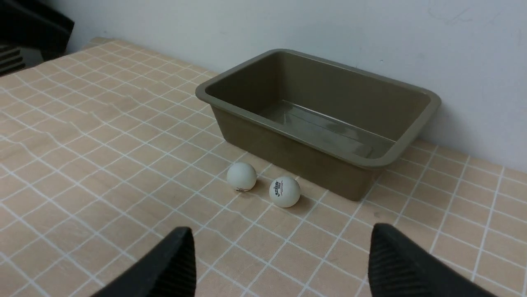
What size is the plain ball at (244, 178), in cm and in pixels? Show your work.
Real span ≈ 4.0 cm
Endpoints: (231, 166), (253, 186)
Span in pixels = √((253 − 231)² + (186 − 166)²) = 30 px
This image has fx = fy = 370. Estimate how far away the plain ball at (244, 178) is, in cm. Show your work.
Distance from the camera = focal length × real span / span in pixels = 370 × 4.0 / 30 = 49.3 cm
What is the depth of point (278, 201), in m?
0.466
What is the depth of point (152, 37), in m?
0.890
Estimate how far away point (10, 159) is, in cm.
55.6
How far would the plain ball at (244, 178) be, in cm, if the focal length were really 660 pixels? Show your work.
Distance from the camera = focal length × real span / span in pixels = 660 × 4.0 / 30 = 88.0 cm
